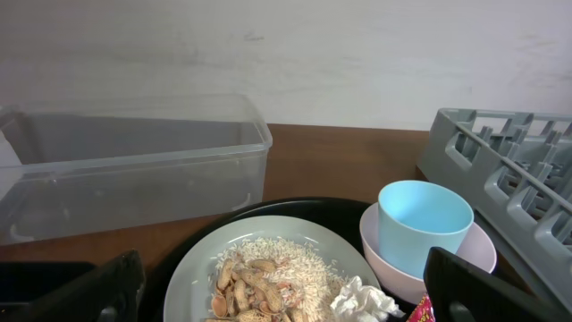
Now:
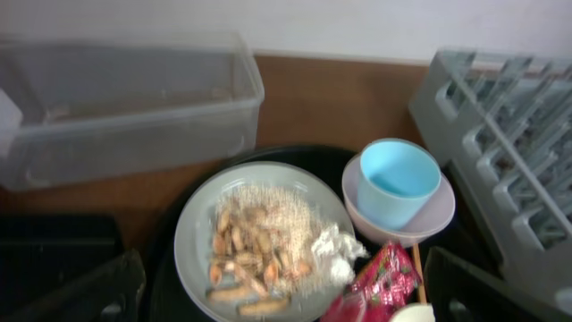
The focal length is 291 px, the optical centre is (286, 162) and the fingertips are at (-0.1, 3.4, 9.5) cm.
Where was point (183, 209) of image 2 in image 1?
[179, 263]
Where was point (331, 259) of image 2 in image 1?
[356, 317]
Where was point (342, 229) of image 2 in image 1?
[366, 283]
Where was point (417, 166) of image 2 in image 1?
[445, 204]
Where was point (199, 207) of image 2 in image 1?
[198, 262]
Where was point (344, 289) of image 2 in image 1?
out of view
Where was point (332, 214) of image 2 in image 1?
[351, 269]
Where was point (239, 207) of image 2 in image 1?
[244, 260]
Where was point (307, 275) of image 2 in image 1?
out of view
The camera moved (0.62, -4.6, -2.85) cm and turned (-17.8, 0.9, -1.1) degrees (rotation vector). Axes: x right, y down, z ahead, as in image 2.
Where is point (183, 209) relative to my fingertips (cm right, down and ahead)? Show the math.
In image 1: (179, 263)
Lens distortion: small
Corrected for the turn = (179, 263) rotated by (17.8, -0.9, 1.1) degrees = (179, 167)
Parallax in y = 167 - 209 = -42 px
Pixels from centre = 167 - 162 = 5 px
Depth = (focal length * move down - pixels from centre * move ahead) / parallax = (291 * (-4.6) - 5 * (-2.85)) / (-42) = (-1338.6 - (-14.25)) / (-42) = -1324.35 / (-42) = 31.5 cm
Right of the camera = (x - centre x) * depth / focal length = (183 - 286) * 31.5 / 291 = -11.1 cm
Down from the camera = (y - centre y) * depth / focal length = (209 - 162) * 31.5 / 291 = 5.1 cm
From the fingertips = (right, down, depth) - fingertips = (-11.1, 5.1, 31.5) - (-0.1, 3.4, 9.5) = (-11.0, 1.7, 22.0) cm
Would closing now pinch that exact spot? no
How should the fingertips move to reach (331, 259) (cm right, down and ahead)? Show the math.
In image 1: (356, 317)
Lens distortion: small
Corrected for the turn = (356, 317) rotated by (17.8, -0.9, 1.1) degrees = (342, 215)
Parallax in y = 215 - 259 = -44 px
Pixels from centre = 215 - 162 = 53 px
Depth = (focal length * move down - pixels from centre * move ahead) / parallax = (291 * (-4.6) - 53 * (-2.85)) / (-44) = (-1338.6 - (-151.05)) / (-44) = -1187.55 / (-44) = 27.0 cm
Right of the camera = (x - centre x) * depth / focal length = (331 - 286) * 27.0 / 291 = 4.2 cm
Down from the camera = (y - centre y) * depth / focal length = (259 - 162) * 27.0 / 291 = 9.0 cm
From the fingertips = (right, down, depth) - fingertips = (4.2, 9.0, 27.0) - (-0.1, 3.4, 9.5) = (4.3, 5.6, 17.5) cm
Would closing now pinch that exact spot? no
